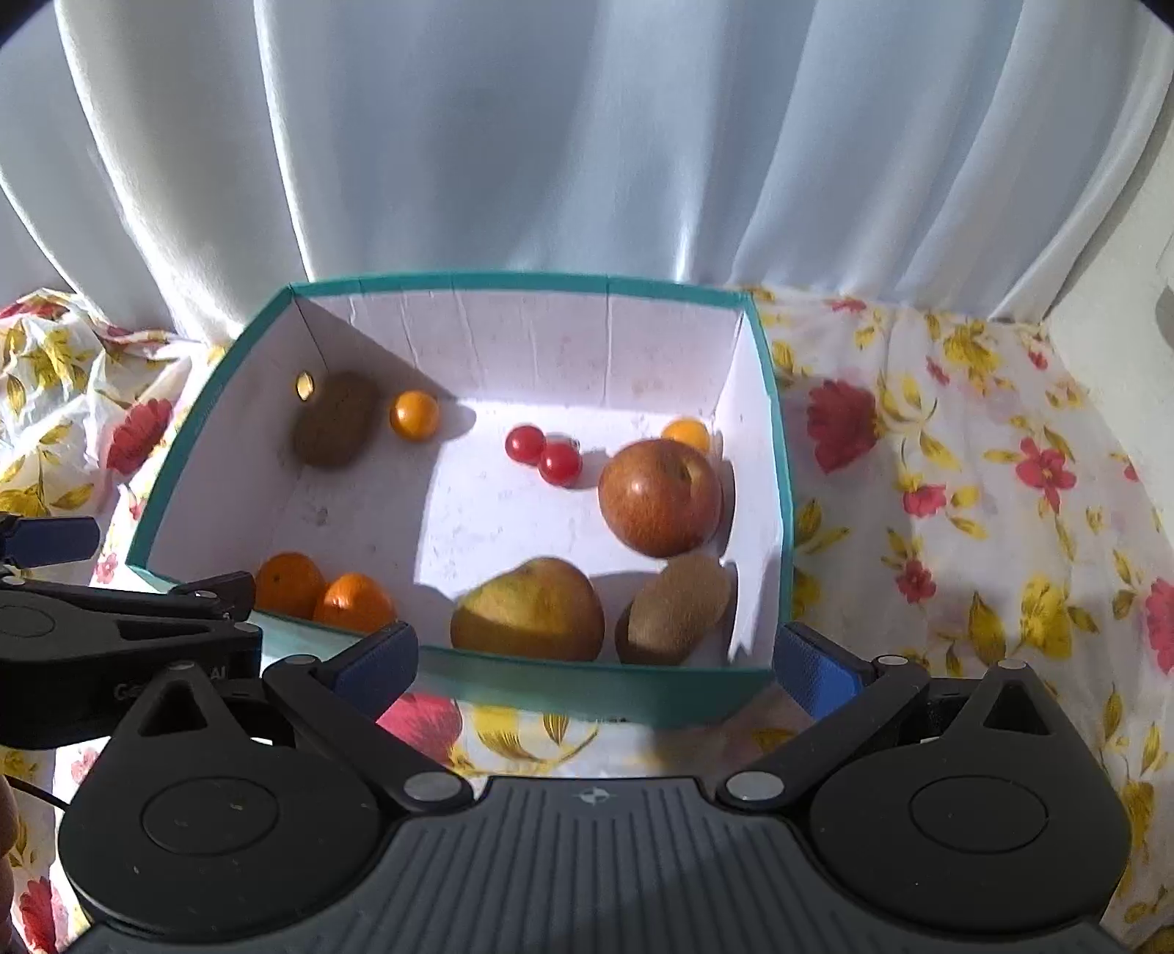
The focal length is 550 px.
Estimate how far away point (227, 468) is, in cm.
26.6
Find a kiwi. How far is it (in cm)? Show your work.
Pixel: (682, 601)
Edge pixels: (643, 586), (701, 639)
Apparent size = √((701 - 643)² + (639 - 586)²) = 79 px
Physical size ≈ 3.7 cm
Distance from the camera = focal length × physical size / apparent size = 550 × 3.7 / 79 = 25.8 cm
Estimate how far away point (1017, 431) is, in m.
0.366
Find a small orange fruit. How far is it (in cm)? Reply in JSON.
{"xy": [356, 604], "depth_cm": 25.4}
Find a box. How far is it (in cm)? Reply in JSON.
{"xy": [601, 362], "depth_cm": 33.4}
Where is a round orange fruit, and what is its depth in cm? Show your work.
Pixel: (413, 415)
Edge pixels: (414, 390), (414, 441)
Apparent size = 441 - 390 = 51 px
Physical size ≈ 3.3 cm
Distance from the camera = focal length × physical size / apparent size = 550 × 3.3 / 51 = 35.6 cm
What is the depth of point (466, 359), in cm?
34.1
